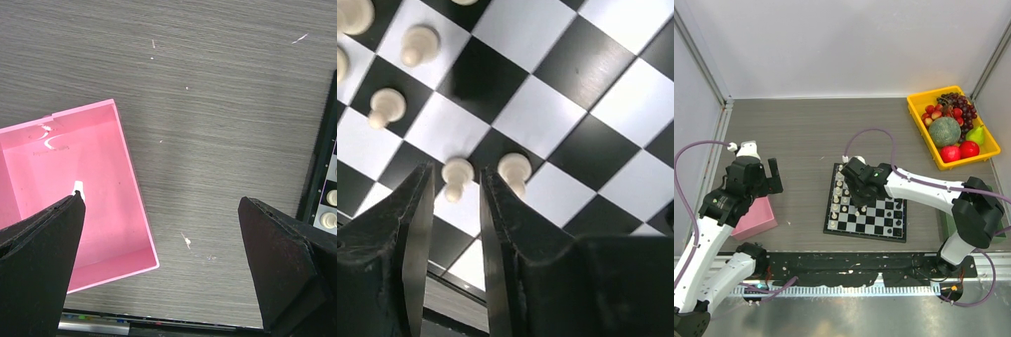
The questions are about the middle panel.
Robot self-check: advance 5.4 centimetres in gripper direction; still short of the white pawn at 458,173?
No.
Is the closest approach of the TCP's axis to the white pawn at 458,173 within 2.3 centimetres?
No.
